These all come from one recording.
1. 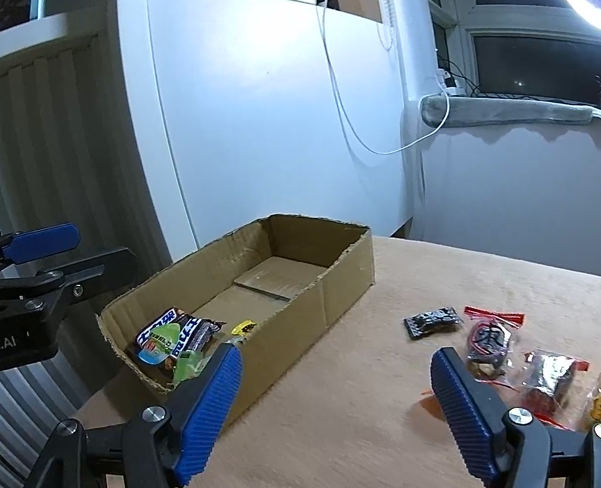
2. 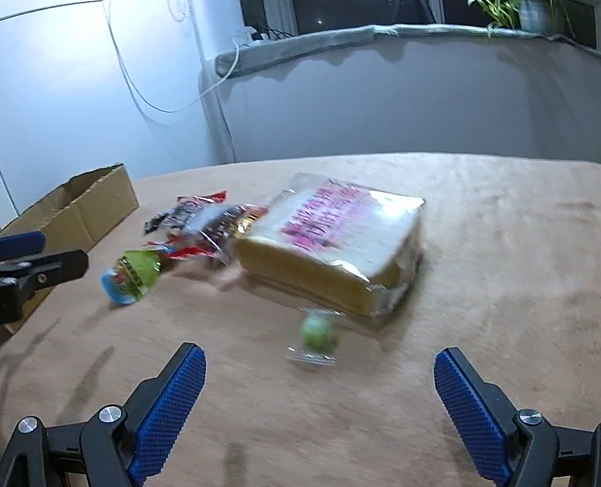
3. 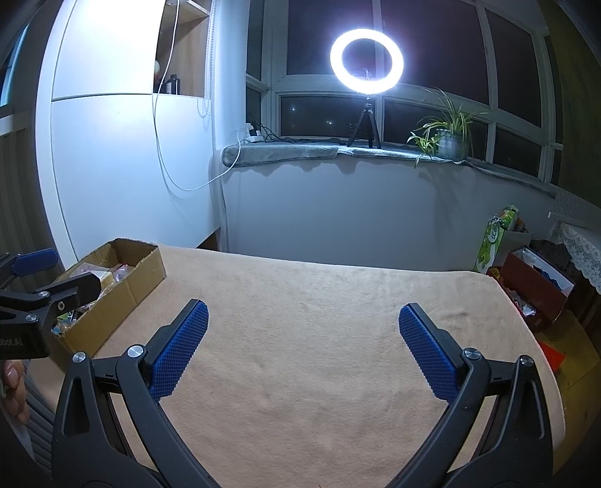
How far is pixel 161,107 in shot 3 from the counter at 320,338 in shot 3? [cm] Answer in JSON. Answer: {"result_cm": 67.6}
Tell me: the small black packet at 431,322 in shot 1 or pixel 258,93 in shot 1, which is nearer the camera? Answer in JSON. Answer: {"result": "small black packet at 431,322 in shot 1"}
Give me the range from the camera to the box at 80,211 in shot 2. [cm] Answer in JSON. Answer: {"result_cm": 30.8}
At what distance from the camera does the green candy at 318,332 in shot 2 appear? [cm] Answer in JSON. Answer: {"result_cm": 16.3}
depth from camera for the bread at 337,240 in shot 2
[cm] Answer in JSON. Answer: {"result_cm": 18.2}
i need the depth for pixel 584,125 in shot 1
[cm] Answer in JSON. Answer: {"result_cm": 46.5}
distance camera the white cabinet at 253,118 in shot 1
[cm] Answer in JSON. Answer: {"result_cm": 41.5}
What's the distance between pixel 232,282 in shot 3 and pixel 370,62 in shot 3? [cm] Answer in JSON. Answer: {"result_cm": 153.0}
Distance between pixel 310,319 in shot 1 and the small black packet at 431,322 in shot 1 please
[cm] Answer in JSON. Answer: {"result_cm": 10.8}
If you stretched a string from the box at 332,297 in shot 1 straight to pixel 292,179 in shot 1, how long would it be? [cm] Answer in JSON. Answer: {"result_cm": 25.6}
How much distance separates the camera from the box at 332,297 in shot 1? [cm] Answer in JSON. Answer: {"result_cm": 28.6}
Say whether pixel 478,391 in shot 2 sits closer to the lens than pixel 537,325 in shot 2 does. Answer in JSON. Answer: {"result": true}
